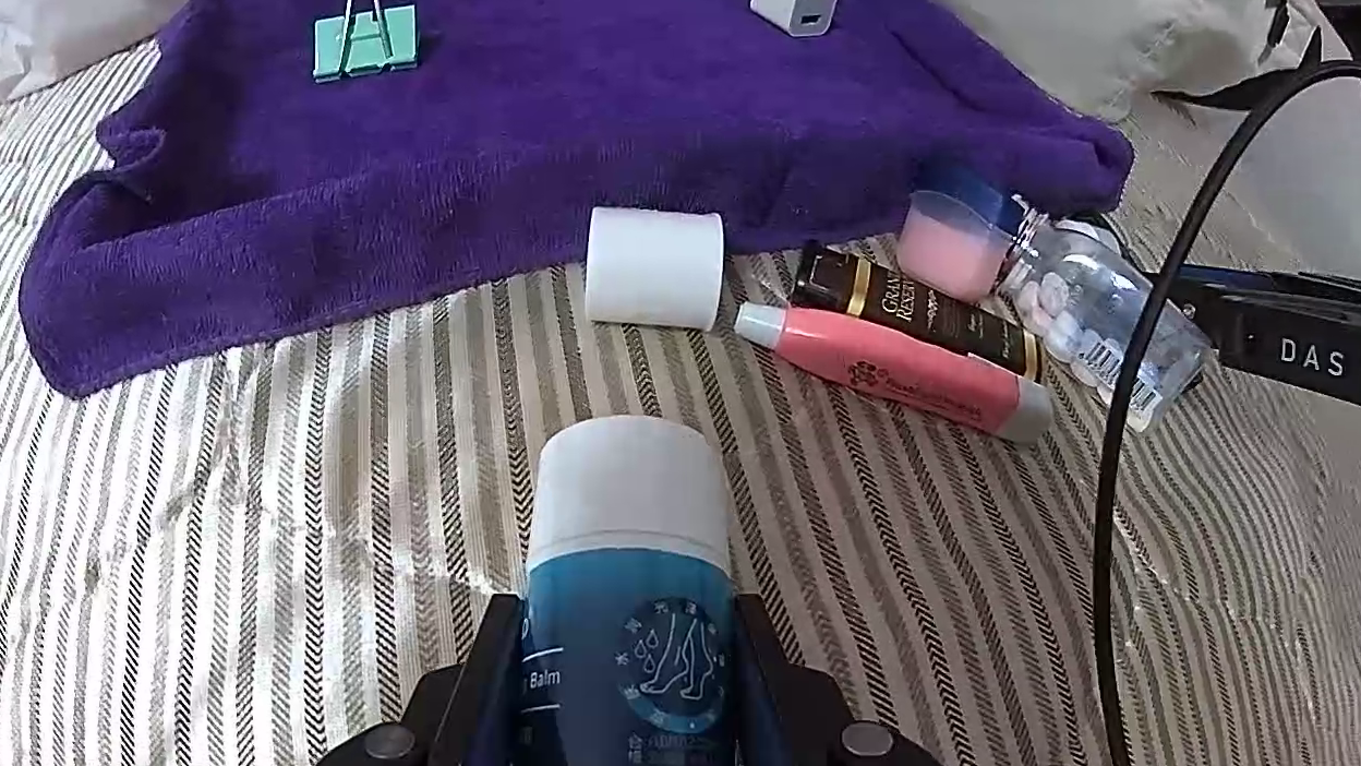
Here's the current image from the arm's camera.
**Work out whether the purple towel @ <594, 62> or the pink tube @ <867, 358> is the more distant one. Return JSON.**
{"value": "purple towel"}

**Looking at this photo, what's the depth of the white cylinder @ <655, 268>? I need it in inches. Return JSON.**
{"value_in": 5.8}

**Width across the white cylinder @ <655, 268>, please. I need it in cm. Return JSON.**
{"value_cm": 3.1}

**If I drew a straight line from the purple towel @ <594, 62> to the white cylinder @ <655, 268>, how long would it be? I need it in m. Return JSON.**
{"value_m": 0.133}

